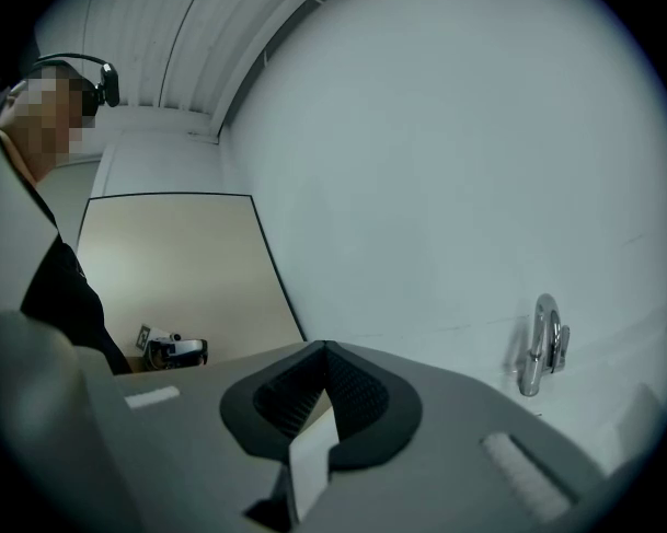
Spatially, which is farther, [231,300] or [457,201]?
[231,300]

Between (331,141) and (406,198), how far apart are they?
349 millimetres

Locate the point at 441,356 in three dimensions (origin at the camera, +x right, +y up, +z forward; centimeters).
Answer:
(29.9, -24.8, 38.1)

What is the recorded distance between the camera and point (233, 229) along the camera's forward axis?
75.3cm

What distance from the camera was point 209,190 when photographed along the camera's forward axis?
40.32 inches

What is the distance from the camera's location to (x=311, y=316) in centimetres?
70.2

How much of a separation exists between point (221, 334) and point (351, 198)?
2.194 ft

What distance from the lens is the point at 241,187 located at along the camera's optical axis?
3.237 feet

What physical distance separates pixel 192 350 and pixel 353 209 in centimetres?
53.5

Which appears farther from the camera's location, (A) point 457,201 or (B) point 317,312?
(B) point 317,312

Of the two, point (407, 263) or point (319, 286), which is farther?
point (319, 286)

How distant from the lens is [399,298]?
445mm

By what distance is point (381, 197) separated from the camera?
1.417ft

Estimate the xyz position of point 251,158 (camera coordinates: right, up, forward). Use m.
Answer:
(-0.528, 0.700, 0.884)

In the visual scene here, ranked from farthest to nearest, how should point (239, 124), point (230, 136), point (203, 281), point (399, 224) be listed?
point (230, 136), point (239, 124), point (203, 281), point (399, 224)

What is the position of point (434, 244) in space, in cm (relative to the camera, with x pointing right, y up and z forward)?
(24.5, 5.2, 36.7)

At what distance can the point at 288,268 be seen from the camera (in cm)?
75.8

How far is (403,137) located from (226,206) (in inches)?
34.59

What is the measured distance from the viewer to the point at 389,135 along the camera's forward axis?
37.8 centimetres

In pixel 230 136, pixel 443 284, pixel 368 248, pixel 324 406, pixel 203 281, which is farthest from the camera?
pixel 230 136

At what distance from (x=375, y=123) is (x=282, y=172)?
18.87 inches

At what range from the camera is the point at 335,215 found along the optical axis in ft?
1.778

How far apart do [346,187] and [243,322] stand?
25.09 inches
